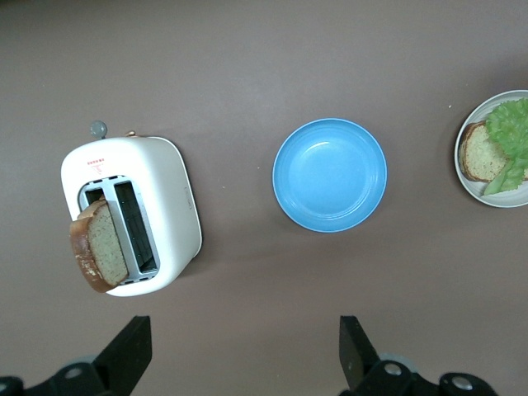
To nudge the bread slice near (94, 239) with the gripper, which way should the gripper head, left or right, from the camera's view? Left
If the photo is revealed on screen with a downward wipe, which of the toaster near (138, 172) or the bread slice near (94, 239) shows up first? The toaster
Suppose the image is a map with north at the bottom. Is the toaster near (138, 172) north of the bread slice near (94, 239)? No
